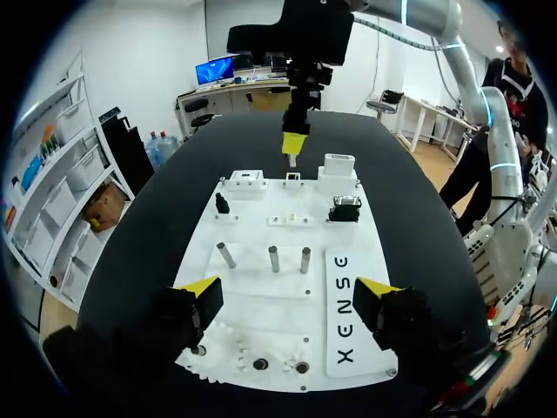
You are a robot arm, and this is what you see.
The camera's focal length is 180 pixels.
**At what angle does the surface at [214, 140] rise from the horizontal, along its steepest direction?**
About 0 deg.

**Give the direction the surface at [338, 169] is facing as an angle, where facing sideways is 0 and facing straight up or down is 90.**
About 5 deg.

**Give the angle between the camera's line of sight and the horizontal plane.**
About 45 deg.

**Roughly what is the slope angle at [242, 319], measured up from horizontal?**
About 0 deg.

